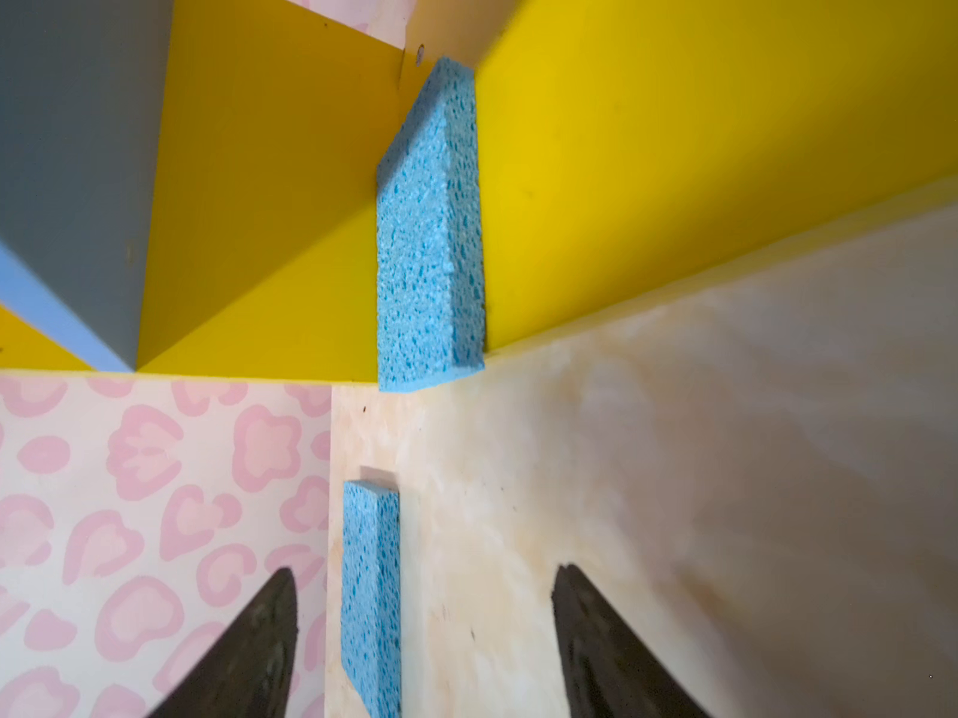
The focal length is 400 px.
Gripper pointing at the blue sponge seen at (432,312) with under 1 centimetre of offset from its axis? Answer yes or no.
No
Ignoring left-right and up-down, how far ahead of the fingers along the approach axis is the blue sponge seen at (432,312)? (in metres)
I'd say 0.087 metres.
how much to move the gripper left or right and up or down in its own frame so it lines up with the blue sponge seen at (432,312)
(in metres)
Move 0.006 metres right and 0.032 metres up.
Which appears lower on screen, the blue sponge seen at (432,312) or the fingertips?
In the image, the fingertips appear lower than the blue sponge seen at (432,312).
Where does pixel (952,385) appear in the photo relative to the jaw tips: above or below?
Pixel (952,385) appears above the jaw tips in the photo.
